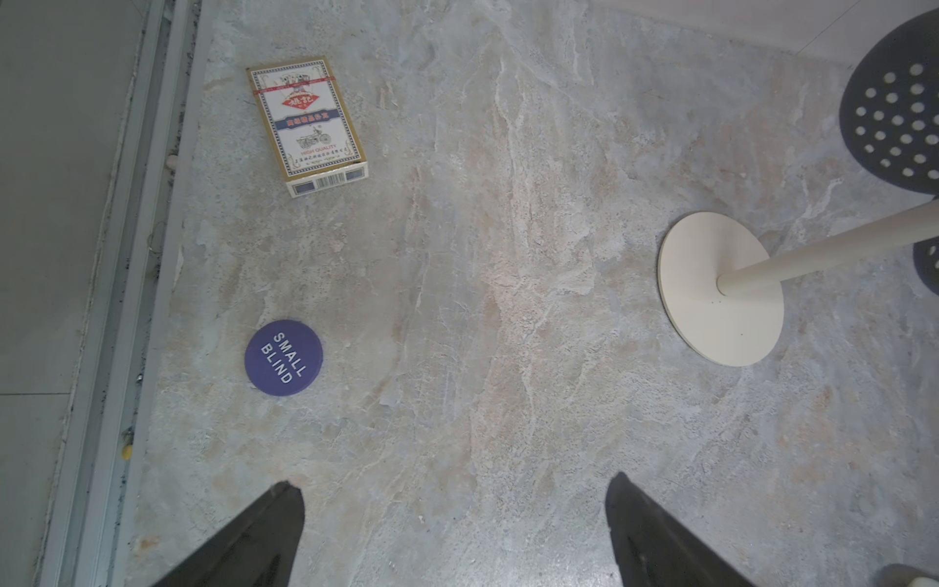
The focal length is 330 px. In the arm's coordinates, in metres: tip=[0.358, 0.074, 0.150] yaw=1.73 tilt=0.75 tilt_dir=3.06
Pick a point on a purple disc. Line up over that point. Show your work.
Purple disc: at (285, 349)
Going straight down, the gripper lands at: (413, 439)
Offset right in the picture: about -0.086 m
Offset up in the picture: about 0.054 m
Picture right, in the arm's axes = (cos(yaw), sin(yaw)) = (cos(1.73), sin(1.73)) = (-0.159, 0.987)
Picture up, in the arm's axes = (-sin(yaw), cos(yaw)) = (-0.987, -0.159)
Move = offset right * picture right + offset up * picture up = -0.086 * (-0.159, 0.987) + 0.054 * (-0.987, -0.159) = (-0.040, -0.093) m
New position = tip + move = (0.358, 0.074) + (-0.040, -0.093) = (0.318, -0.019) m
Distance to move = sqrt((-0.040)^2 + (-0.093)^2) = 0.101 m
Lined up before the move (within 0.02 m)? 0.101 >= 0.02, so no
